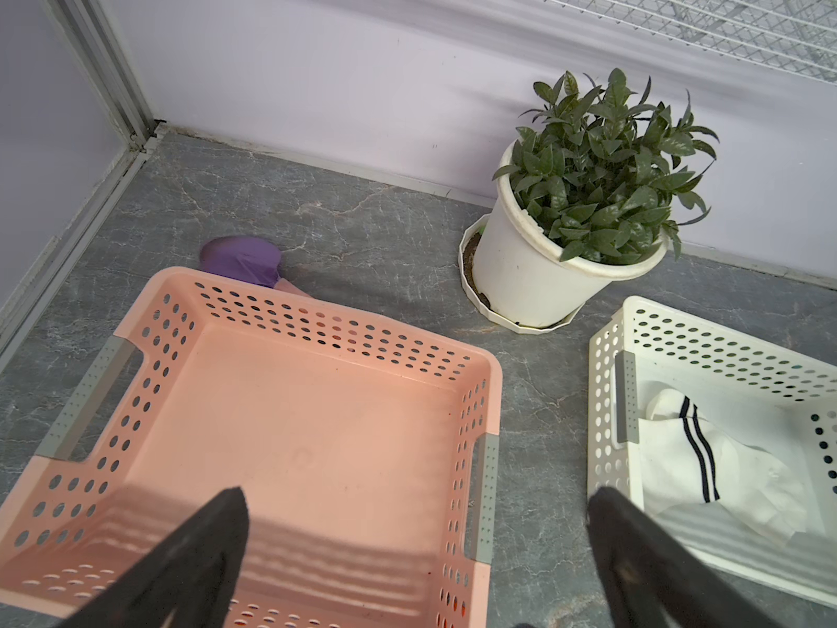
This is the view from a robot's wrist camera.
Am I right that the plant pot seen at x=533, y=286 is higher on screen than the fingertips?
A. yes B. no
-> A
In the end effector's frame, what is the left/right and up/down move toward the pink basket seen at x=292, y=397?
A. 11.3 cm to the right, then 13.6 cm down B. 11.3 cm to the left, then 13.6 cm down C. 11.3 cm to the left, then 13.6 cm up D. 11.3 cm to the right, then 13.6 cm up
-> B
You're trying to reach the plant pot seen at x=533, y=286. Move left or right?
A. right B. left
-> A
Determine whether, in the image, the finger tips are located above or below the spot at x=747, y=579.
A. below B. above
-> B
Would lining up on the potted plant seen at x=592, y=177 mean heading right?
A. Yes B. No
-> A
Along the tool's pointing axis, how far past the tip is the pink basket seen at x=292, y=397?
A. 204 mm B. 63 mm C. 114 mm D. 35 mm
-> A
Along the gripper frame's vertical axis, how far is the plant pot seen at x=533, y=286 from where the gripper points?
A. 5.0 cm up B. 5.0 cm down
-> B
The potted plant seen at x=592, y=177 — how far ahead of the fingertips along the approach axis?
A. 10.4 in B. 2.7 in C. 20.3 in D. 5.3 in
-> A
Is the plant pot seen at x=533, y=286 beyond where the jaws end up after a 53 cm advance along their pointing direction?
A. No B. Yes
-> A
